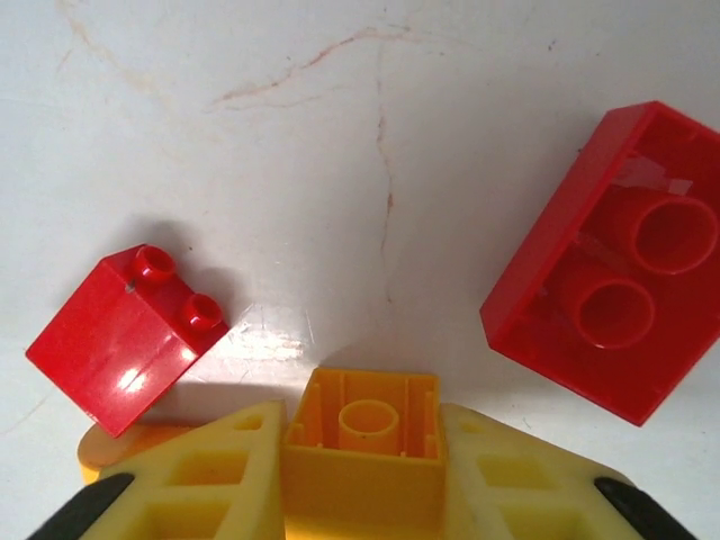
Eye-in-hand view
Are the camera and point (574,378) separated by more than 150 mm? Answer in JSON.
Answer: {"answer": false}
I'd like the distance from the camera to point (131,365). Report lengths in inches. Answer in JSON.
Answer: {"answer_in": 4.1}
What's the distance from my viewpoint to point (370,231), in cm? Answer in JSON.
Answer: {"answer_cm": 10.2}
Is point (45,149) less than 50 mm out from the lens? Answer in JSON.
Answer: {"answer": false}
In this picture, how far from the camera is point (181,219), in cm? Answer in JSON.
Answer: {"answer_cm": 10.9}
